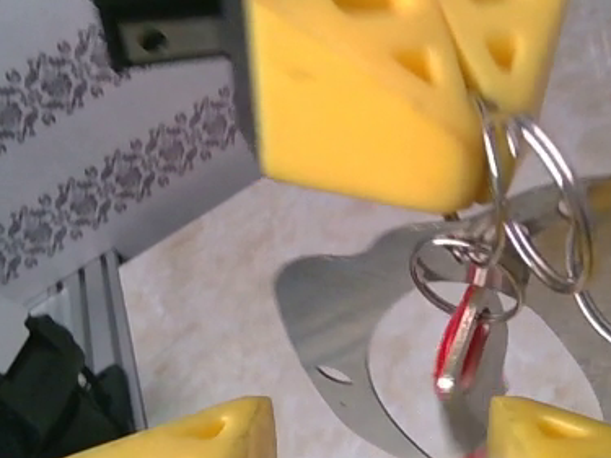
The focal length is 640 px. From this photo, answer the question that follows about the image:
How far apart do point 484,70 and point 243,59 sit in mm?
39

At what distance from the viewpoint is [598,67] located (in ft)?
2.107

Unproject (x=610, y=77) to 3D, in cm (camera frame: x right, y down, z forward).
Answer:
(31.3, -15.5, 62.0)

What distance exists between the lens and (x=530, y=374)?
0.427 m

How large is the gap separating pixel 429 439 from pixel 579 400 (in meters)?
0.101

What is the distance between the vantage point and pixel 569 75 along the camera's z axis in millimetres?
654

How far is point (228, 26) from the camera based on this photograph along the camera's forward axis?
11.5cm

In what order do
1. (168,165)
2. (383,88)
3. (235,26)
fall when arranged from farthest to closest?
(168,165)
(235,26)
(383,88)

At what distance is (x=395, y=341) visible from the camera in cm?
50.4

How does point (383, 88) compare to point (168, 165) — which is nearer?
point (383, 88)

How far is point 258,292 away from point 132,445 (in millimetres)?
548

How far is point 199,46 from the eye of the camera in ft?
0.516

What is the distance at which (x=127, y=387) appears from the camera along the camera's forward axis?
0.612m

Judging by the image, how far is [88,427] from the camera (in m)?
0.511

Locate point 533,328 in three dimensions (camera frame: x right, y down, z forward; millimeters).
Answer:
(165, 72, 452)

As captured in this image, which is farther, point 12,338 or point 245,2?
point 12,338

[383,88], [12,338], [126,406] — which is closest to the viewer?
[383,88]

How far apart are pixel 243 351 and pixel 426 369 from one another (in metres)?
0.177

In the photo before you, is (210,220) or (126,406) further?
(210,220)

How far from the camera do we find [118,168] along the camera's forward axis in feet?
2.539

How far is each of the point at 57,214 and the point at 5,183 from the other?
0.065 metres

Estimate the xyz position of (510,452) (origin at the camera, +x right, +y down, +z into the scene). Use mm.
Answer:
(26, 28, 79)
